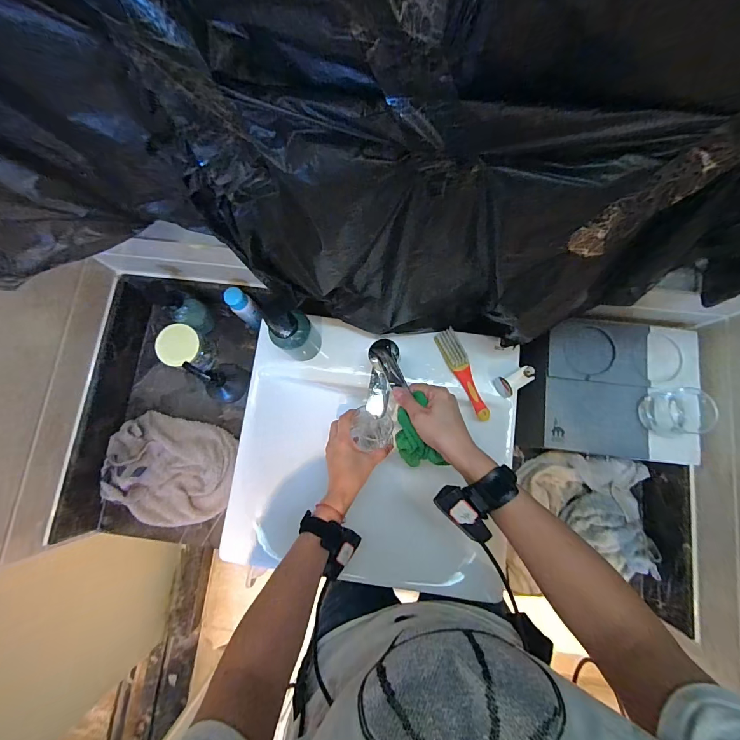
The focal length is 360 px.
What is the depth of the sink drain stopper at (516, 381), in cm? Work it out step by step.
Endpoints: (495, 389), (535, 371)
Real size ~ 7.4 cm
Apparent size = sqrt((535 - 495)**2 + (389 - 371)**2) = 44 px
Distance = focal length * real size / apparent size = 360 * 7.4 / 44 = 60.5 cm
